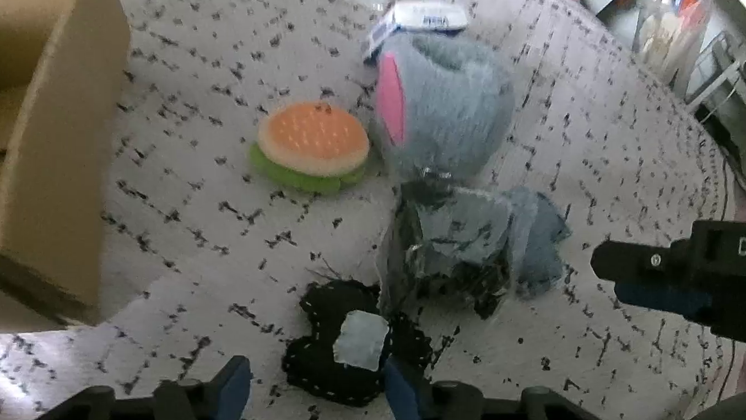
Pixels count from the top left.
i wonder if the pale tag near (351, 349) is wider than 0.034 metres nope
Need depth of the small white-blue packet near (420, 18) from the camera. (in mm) Around 205 millimetres.
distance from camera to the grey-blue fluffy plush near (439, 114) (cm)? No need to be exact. 18 centimetres, roughly.
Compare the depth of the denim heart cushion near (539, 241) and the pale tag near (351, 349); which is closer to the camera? Pretty sure it's the pale tag.
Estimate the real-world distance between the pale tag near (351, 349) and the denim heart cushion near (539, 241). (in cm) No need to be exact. 12 centimetres or so.
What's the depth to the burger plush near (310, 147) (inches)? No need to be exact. 8 inches or so.
